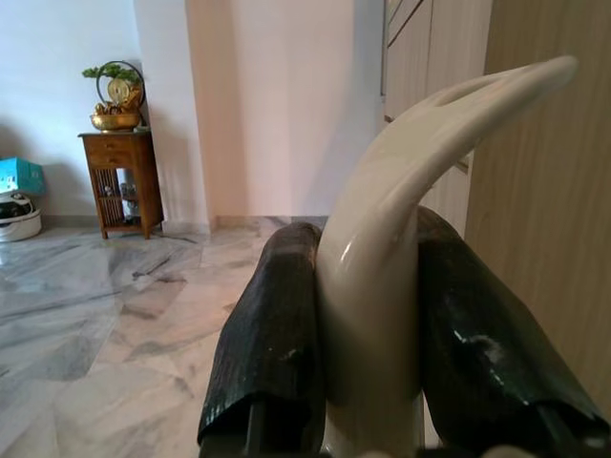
camera to pixel <31, 440> distance pls
A) 0.406 m
B) 0.643 m
C) 1.017 m
C

So how far is pixel <402, 433> from pixel <446, 14>?
A) 0.265 m
B) 0.501 m
C) 0.947 m
D) 0.140 m
C

What's the distance from my viewpoint to pixel <402, 433>?
A) 0.263 m
B) 0.137 m
C) 0.072 m
D) 0.502 m
C

camera to pixel <367, 345> longer than camera to pixel <191, 397>?
A) No
B) Yes
A

Camera-wise, pixel <183, 382> or pixel <446, 14>, which is closer?
A) pixel <183, 382>
B) pixel <446, 14>
B

